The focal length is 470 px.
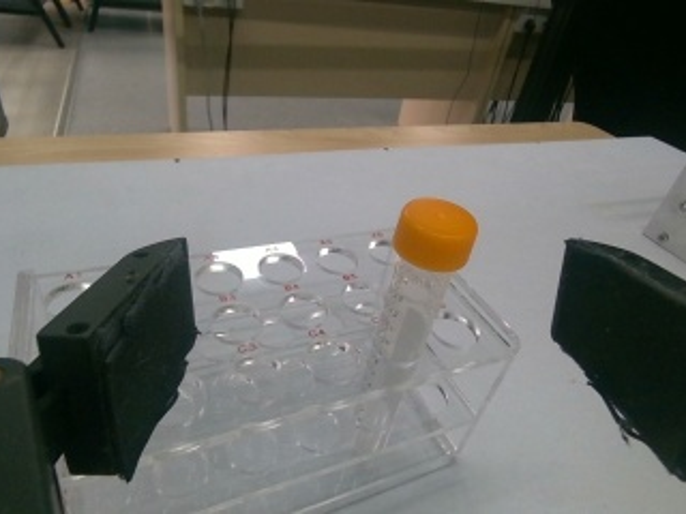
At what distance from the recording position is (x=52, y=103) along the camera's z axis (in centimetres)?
210.1

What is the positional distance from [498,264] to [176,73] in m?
1.411

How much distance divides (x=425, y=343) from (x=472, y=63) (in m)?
1.779

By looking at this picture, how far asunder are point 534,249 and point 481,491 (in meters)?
0.210

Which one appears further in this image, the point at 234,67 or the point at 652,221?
the point at 234,67

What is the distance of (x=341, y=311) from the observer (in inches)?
6.52

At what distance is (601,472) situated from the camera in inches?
8.28

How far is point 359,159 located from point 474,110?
1.555 meters

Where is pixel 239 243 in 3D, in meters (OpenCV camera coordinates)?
(-0.069, -0.009, 0.305)

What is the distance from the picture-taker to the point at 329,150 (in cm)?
43.9

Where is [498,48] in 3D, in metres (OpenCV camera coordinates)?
(0.565, -0.762, 1.708)

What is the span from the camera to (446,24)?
5.237 feet

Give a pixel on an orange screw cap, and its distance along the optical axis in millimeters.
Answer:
(436, 236), 119 millimeters

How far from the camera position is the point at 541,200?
42.3 cm

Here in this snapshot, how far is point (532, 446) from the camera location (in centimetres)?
21.5

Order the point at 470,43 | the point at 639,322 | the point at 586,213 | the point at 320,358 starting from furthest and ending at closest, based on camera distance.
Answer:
the point at 470,43, the point at 586,213, the point at 320,358, the point at 639,322

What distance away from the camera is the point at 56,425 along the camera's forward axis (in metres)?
0.061

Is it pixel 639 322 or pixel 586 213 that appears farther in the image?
pixel 586 213
